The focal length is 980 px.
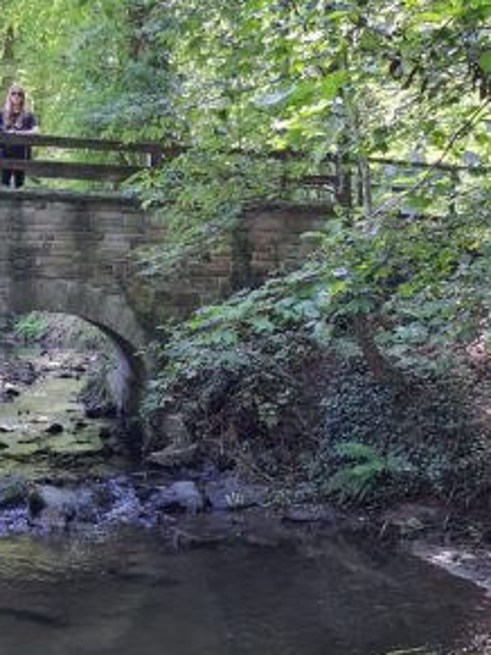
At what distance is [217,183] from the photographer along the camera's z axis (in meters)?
10.1

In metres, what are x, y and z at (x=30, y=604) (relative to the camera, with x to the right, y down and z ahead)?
(-1.70, 2.18, 7.60)

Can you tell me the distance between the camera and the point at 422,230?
17.7 ft

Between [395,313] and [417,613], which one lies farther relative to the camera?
[395,313]

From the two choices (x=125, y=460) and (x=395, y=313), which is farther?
(x=125, y=460)

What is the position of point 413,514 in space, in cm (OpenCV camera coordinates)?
(154, 175, 944)

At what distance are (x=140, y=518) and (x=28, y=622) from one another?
3.09 meters

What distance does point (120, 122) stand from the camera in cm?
1304

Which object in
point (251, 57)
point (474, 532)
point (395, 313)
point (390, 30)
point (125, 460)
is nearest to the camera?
point (390, 30)

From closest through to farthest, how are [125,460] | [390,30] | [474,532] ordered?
[390,30] < [474,532] < [125,460]

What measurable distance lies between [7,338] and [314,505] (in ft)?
45.8

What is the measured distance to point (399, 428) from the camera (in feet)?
33.6

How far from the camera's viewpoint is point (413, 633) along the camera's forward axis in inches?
278

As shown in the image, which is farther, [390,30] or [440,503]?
[440,503]

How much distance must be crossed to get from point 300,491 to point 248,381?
5.60ft

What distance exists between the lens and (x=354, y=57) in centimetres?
408

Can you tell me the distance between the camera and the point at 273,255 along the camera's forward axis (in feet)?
43.5

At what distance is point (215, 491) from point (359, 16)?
747 centimetres

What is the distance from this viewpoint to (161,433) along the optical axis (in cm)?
1274

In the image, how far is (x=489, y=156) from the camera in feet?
25.5

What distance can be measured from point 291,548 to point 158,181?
3928 mm

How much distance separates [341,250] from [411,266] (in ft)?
3.46

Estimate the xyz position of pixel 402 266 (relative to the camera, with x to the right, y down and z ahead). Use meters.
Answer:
(0.94, -0.37, 6.19)
